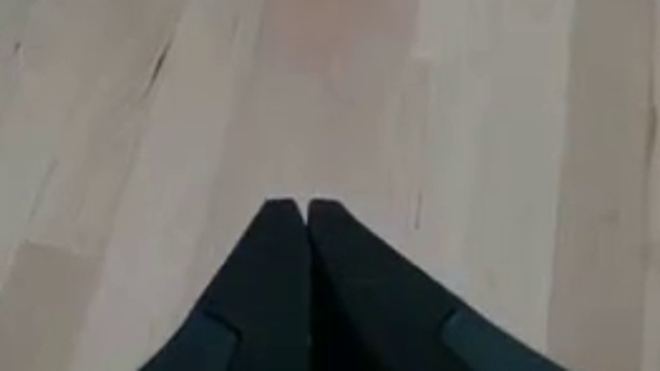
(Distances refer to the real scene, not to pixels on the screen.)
Input: Quick check: how far is the spot at pixel [338, 195] from the spot at pixel [258, 44]? Tell me briefly.
Output: Close to 10.7 cm.
Input: Estimate depth: the spot at pixel [648, 92]. Tell me briefly.
Output: 50.8 cm.
Input: How far away from the viewer does the spot at pixel [172, 208] sit? Tell me briefly.
Output: It's 45.0 cm away.
Input: Depth reading at the spot at pixel [338, 195]? Tell me briefly.
Output: Looks like 46.4 cm.
